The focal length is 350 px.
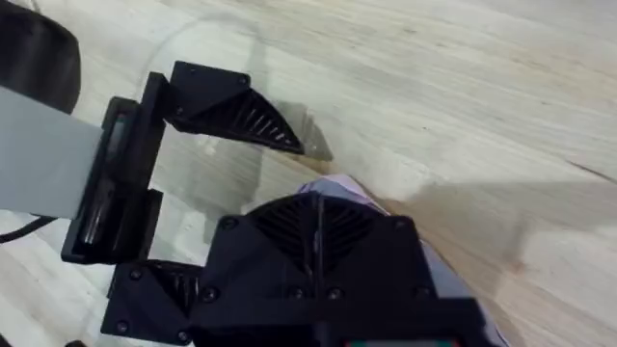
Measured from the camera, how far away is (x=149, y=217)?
25.4 cm

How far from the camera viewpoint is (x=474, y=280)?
0.878 ft

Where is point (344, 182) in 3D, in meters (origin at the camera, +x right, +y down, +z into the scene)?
(0.027, 0.012, 0.301)

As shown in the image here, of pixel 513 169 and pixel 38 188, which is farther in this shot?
pixel 513 169

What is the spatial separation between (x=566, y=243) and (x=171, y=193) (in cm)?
35.5

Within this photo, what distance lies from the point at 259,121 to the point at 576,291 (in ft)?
0.829

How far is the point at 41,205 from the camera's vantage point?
183mm

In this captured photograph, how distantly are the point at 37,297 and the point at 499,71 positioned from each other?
555mm

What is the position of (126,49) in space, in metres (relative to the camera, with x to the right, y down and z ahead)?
(-0.223, -0.143, 0.422)

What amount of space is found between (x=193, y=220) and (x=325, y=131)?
164 mm

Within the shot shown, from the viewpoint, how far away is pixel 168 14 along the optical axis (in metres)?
0.406

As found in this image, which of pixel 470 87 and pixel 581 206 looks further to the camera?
pixel 470 87

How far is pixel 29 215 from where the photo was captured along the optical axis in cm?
44.6

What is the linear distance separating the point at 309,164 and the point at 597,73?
230mm

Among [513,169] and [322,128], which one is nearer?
[513,169]

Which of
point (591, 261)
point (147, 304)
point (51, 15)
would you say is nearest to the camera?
point (147, 304)

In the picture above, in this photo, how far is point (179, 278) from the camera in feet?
0.721

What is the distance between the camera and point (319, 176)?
12.54 inches

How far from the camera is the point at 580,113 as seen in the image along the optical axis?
256 millimetres

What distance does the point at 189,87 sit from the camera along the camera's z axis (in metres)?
0.242

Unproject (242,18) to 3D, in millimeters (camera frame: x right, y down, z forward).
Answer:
(-74, -157, 369)

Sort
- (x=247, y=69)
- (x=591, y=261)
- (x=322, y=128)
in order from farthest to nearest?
1. (x=247, y=69)
2. (x=322, y=128)
3. (x=591, y=261)

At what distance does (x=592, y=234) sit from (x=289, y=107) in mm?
259
